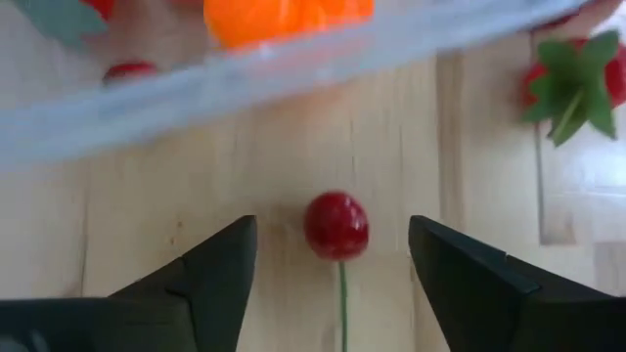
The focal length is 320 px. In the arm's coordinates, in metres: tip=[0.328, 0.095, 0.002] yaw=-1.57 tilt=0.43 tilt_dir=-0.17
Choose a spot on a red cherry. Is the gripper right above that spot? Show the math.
Red cherry: at (336, 225)
Spot straight below the gripper: (342, 228)
Offset right in the image: about -0.003 m
Offset up in the image: about 0.002 m
Image right, in the arm's axes = (cos(yaw), sin(yaw)) = (cos(-1.57), sin(-1.57)) = (0.001, -1.000)
Image up, in the arm's axes = (-sin(yaw), cos(yaw)) = (1.000, 0.001)
Move = offset right * image right + offset up * image up = -0.003 * (0.001, -1.000) + 0.002 * (1.000, 0.001) = (0.002, 0.003) m
Goal = tip + move = (0.328, 0.095) + (0.002, 0.003) = (0.330, 0.098) m
Distance to move = sqrt(0.002^2 + 0.003^2) = 0.004 m
Lined up (within 0.02 m)? 0.004 < 0.02, so yes
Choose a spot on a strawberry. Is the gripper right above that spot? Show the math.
Strawberry: at (577, 79)
Spot straight below the gripper: (342, 228)
Offset right in the image: about 0.076 m
Offset up in the image: about 0.050 m
Image right, in the arm's axes = (cos(yaw), sin(yaw)) = (cos(-1.57), sin(-1.57)) = (0.001, -1.000)
Image up, in the arm's axes = (-sin(yaw), cos(yaw)) = (1.000, 0.001)
Move = offset right * image right + offset up * image up = 0.076 * (0.001, -1.000) + 0.050 * (1.000, 0.001) = (0.050, -0.076) m
Goal = tip + move = (0.328, 0.095) + (0.050, -0.076) = (0.378, 0.019) m
Distance to move = sqrt(0.050^2 + (-0.076)^2) = 0.091 m
Lined up (within 0.02 m)? 0.091 >= 0.02, so no
